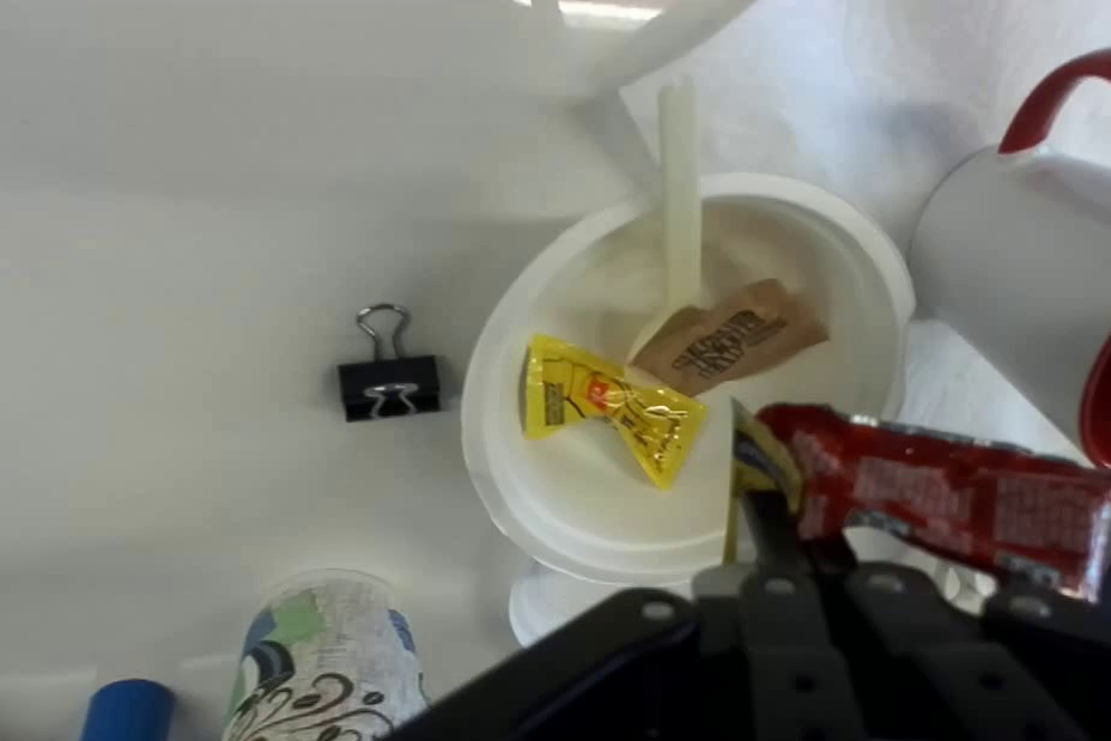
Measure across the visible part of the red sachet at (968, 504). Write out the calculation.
Actual size ≈ 5.2 cm
Endpoints: (799, 468), (1106, 534)
Size in pixels = sqrt((1106 - 799)^2 + (534 - 468)^2) = 314 px
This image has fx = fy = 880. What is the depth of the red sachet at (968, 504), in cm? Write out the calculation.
Distance from the camera = focal length * actual size / size in pixels = 880 * 5.2 / 314 = 14.6 cm
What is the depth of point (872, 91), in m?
0.299
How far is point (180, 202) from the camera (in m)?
0.257
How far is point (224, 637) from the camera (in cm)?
34.8
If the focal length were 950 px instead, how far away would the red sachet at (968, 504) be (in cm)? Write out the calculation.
Distance from the camera = focal length * actual size / size in pixels = 950 * 5.2 / 314 = 15.7 cm
